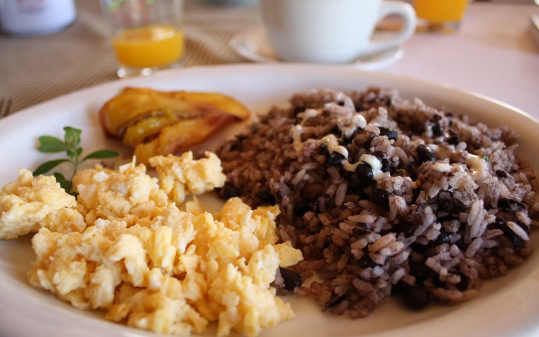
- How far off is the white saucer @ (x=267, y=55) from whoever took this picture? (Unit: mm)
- 563 mm
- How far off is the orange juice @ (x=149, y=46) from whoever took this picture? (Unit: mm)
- 545 mm
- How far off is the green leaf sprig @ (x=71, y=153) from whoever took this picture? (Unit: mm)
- 410 mm
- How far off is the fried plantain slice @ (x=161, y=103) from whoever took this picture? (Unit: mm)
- 441 mm
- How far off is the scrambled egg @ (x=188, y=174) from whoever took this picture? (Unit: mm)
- 390 mm
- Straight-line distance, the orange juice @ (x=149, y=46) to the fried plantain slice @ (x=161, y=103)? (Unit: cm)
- 12.1 cm
